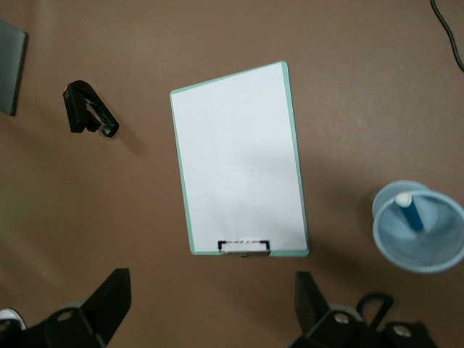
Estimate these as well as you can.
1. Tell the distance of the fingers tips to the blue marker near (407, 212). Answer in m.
roughly 0.25 meters
